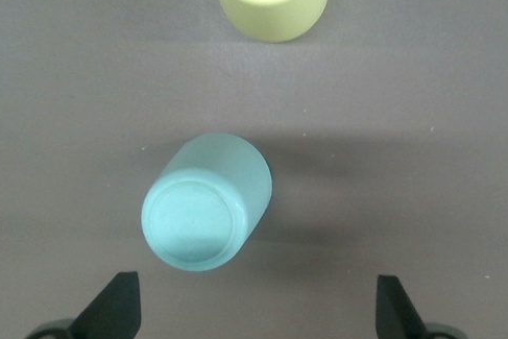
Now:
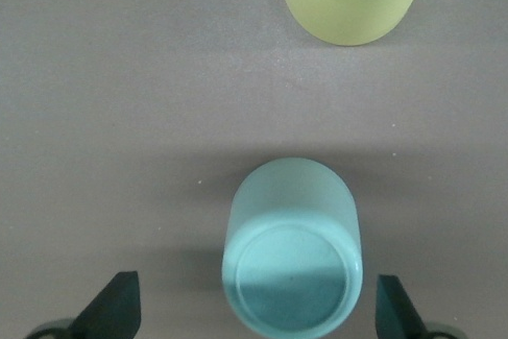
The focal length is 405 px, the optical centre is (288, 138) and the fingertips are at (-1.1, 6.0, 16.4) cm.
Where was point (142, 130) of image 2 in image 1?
[96, 103]
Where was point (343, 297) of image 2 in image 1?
[228, 243]
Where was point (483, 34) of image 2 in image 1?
[382, 39]
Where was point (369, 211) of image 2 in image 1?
[283, 182]
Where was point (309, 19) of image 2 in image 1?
[234, 19]
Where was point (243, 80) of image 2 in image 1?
[182, 66]
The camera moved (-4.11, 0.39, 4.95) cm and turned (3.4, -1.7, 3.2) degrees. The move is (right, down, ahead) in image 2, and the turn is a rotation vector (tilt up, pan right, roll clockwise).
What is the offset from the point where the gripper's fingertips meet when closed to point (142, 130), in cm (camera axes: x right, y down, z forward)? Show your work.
Same point in image 1: (96, 103)
Lens distortion: small
Corrected for the turn = (96, 103) rotated by (-3.4, 1.7, -3.2) degrees = (110, 138)
Parallax in x = 110 − 142 = -32 px
Pixels from centre = 110 − 288 = -178 px
Depth = (focal length × move right − pixels from centre × move ahead) / parallax = (405 × (-4.11) − (-178) × 4.95) / (-32) = (-1664.55 − (-881.1)) / (-32) = -783.45 / (-32) = 24.5 cm
Right of the camera = (x − centre x) × depth / focal length = (142 − 288) × 24.5 / 405 = -8.8 cm
Down from the camera = (y − centre y) × depth / focal length = (130 − 138) × 24.5 / 405 = -0.5 cm
From the fingertips = (right, down, depth) − fingertips = (-8.8, -0.5, 24.5) − (-1.1, 6.0, 16.4) = (-7.7, -6.5, 8.1) cm
If I closed now, would that point be between the fingertips? no
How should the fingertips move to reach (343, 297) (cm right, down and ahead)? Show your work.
Same point in image 1: (228, 243)
Lens distortion: small
Corrected for the turn = (228, 243) rotated by (-3.4, 1.7, -3.2) degrees = (246, 272)
Parallax in x = 246 − 343 = -97 px
Pixels from centre = 246 − 288 = -42 px
Depth = (focal length × move right − pixels from centre × move ahead) / parallax = (405 × (-4.11) − (-42) × 4.95) / (-97) = (-1664.55 − (-207.9)) / (-97) = -1456.65 / (-97) = 15.0 cm
Right of the camera = (x − centre x) × depth / focal length = (343 − 288) × 15.0 / 405 = 2.0 cm
Down from the camera = (y − centre y) × depth / focal length = (297 − 138) × 15.0 / 405 = 5.9 cm
From the fingertips = (right, down, depth) − fingertips = (2.0, 5.9, 15.0) − (-1.1, 6.0, 16.4) = (3.1, -0.1, -1.4) cm
If I closed now, would that point be between the fingertips? maybe
